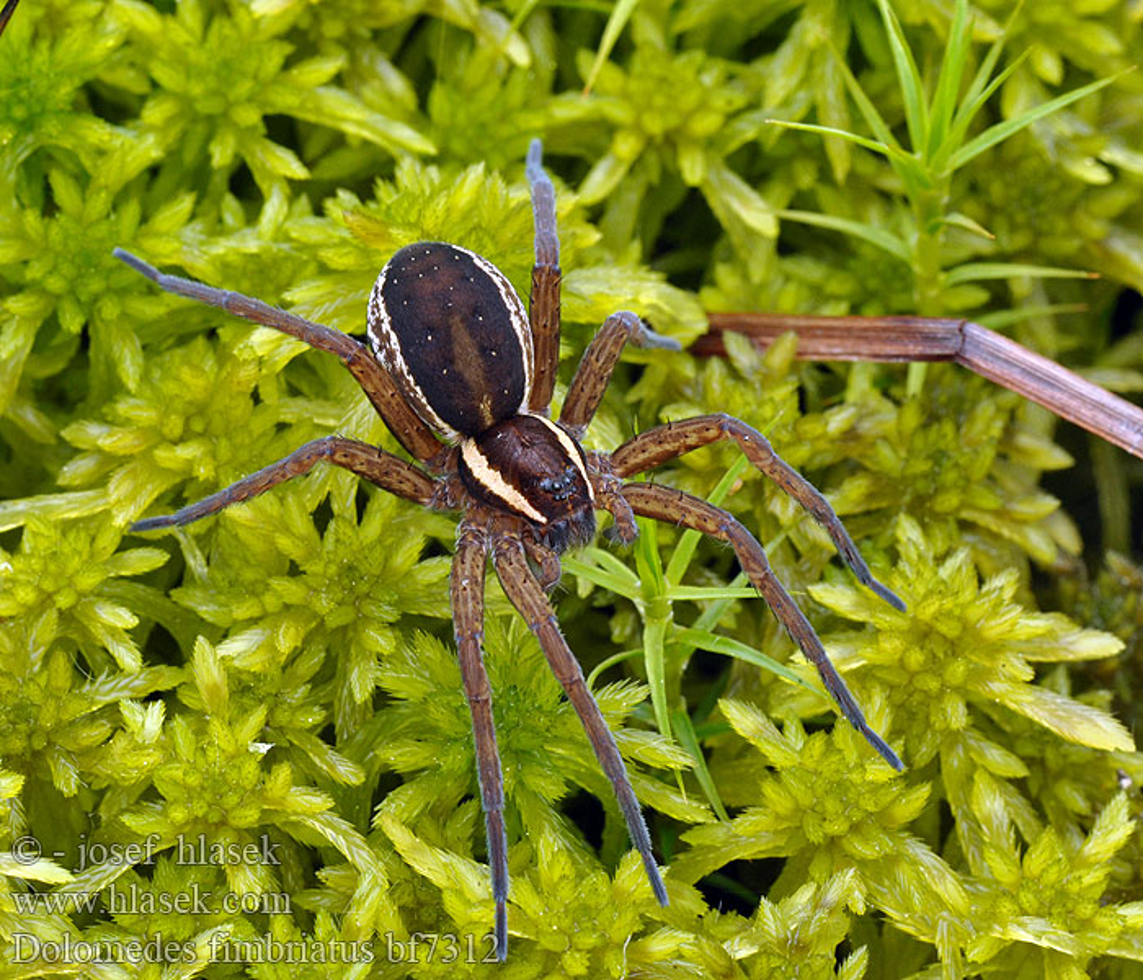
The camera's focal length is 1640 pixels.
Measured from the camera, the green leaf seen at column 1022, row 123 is 8.4 centimetres away.
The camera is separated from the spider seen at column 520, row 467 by 8.0 centimetres.
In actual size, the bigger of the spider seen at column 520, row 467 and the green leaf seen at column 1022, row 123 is the spider.
